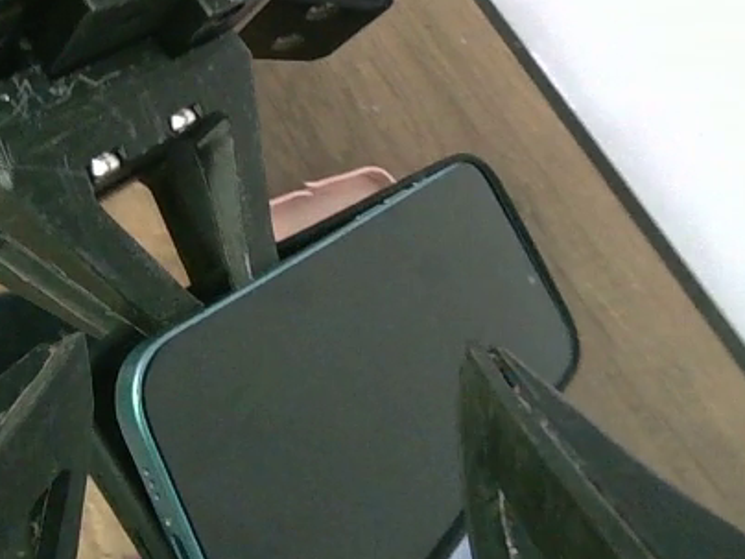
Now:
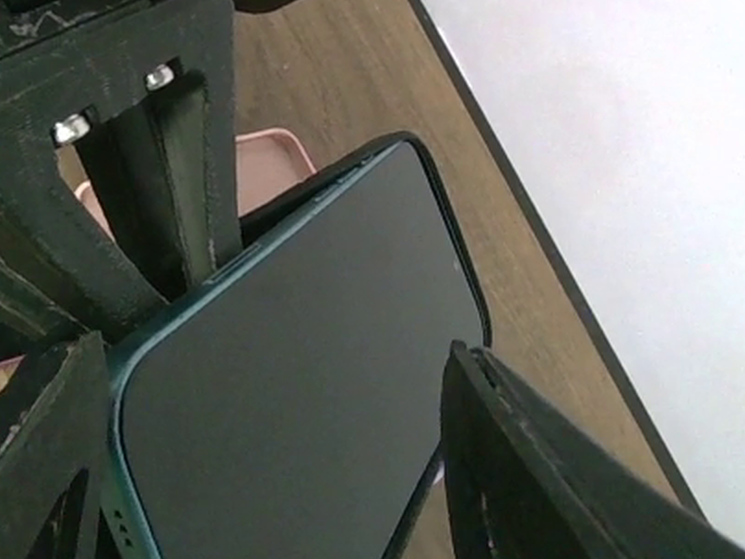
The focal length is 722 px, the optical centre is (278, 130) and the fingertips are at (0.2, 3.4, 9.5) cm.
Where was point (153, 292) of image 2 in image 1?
[191, 297]
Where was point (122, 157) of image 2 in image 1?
[179, 193]
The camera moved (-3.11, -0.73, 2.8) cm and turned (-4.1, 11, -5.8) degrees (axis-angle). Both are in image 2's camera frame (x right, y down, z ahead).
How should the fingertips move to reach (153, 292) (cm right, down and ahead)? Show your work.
Match in image 1: (191, 297)
Lens distortion: small
Corrected for the turn = (191, 297) rotated by (4.1, -11, 5.8) degrees = (33, 232)
Parallax in x = 33 - 153 = -120 px
Pixels from centre = 33 - 278 = -245 px
Depth = (focal length * move right - pixels from centre * move ahead) / parallax = (722 * (-3.11) - (-245) * 2.8) / (-120) = (-2245.42 - (-686)) / (-120) = -1559.42 / (-120) = 13.0 cm
Right of the camera = (x - centre x) * depth / focal length = (153 - 278) * 13.0 / 722 = -2.3 cm
Down from the camera = (y - centre y) * depth / focal length = (292 - 130) * 13.0 / 722 = 2.9 cm
Offset = (right, down, depth) - fingertips = (-2.3, 2.9, 13.0) - (0.2, 3.4, 9.5) = (-2.5, -0.5, 3.5) cm
Between the fingers? no
